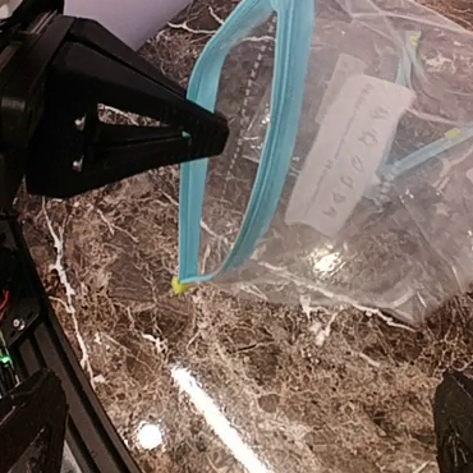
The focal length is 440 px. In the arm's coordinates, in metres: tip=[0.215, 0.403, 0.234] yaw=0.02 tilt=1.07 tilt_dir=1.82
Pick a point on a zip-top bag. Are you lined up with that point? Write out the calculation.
Zip-top bag: pixel (407, 160)
Going straight down, the gripper lands at: (373, 417)
Offset right in the image ≈ 0.053 m
Offset up in the image ≈ 0.200 m
Image right, in the arm's axes = (cos(yaw), sin(yaw)) = (cos(0.02), sin(0.02)) = (1.000, 0.020)
Image up, in the arm's axes = (-sin(yaw), cos(yaw)) = (-0.020, 1.000)
Move = offset right × image right + offset up × image up = 0.053 × (1.000, 0.020) + 0.200 × (-0.020, 1.000) = (0.049, 0.201) m
New position = tip + move = (0.215, 0.403) + (0.049, 0.201) = (0.264, 0.604) m
Length of the move = √(0.049² + 0.201²) = 0.207 m
Lined up (within 0.02 m)? 0.207 ≥ 0.02, so no
